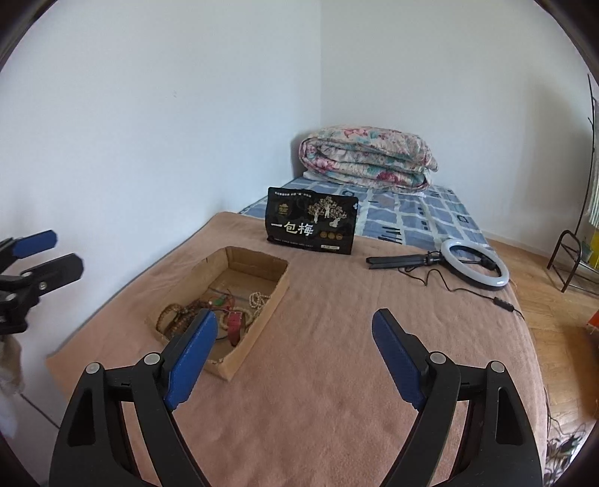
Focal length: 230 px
range to the point at (125, 106) = 33.9 centimetres
direct distance the point at (287, 205)–the point at (185, 344) = 52.1 centimetres
the point at (205, 102) camera range = 56.0 centimetres
depth offset the point at (391, 190) relative to the point at (389, 325) = 101.2 centimetres
the point at (287, 205)/the point at (266, 380) closer to camera = the point at (266, 380)
the point at (185, 344) depth from viewpoint = 8.4 centimetres
